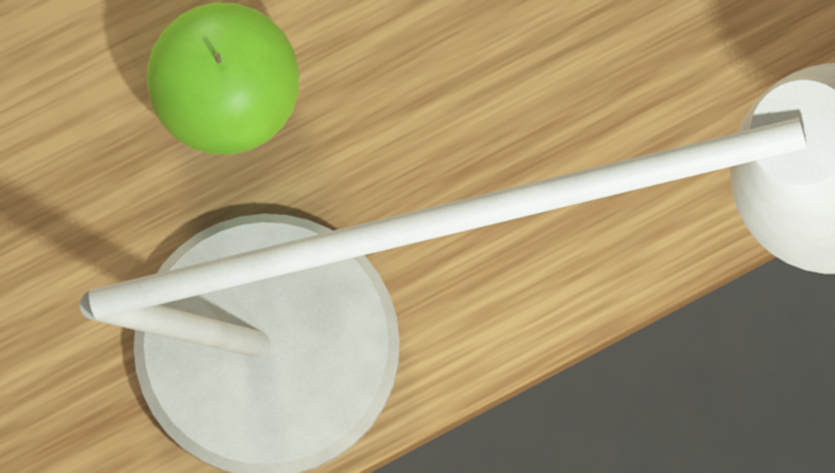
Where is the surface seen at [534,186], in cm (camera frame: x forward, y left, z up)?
(103.3, -4.4, 1.9)

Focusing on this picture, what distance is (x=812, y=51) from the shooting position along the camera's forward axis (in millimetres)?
1281

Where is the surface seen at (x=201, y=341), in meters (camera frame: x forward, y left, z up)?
(1.160, 0.092, -0.045)

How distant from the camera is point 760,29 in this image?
1.283 meters

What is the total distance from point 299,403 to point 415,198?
0.113 m

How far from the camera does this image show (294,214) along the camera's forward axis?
1.264 metres

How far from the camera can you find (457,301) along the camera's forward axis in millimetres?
1256

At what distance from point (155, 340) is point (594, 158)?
0.221 m

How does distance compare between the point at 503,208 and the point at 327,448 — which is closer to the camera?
the point at 503,208

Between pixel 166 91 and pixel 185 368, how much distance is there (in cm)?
12.5

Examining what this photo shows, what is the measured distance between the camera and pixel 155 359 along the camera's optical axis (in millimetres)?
1232

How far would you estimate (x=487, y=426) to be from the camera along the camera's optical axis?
7.021 ft

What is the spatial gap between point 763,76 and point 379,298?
211mm

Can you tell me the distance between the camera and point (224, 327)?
1.178m

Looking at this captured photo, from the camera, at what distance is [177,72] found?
3.985ft

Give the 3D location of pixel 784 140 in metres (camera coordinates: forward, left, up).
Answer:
(1.020, -0.137, 0.036)

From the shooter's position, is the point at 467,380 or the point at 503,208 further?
the point at 467,380

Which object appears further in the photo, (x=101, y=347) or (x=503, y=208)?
(x=101, y=347)

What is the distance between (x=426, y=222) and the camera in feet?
3.400

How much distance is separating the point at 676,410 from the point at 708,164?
3.726 feet

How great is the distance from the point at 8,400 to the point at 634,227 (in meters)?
0.299
